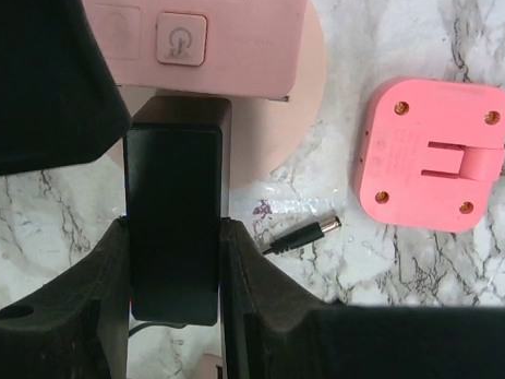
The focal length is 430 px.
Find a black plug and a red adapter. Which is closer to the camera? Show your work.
Black plug: pixel (314, 231), depth: about 20.9 cm
Red adapter: pixel (431, 158), depth: about 18.2 cm
Comparison: 18.2 < 20.9
Closer to the camera: red adapter
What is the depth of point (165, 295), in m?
0.14
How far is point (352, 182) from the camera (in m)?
0.21
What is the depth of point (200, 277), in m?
0.14
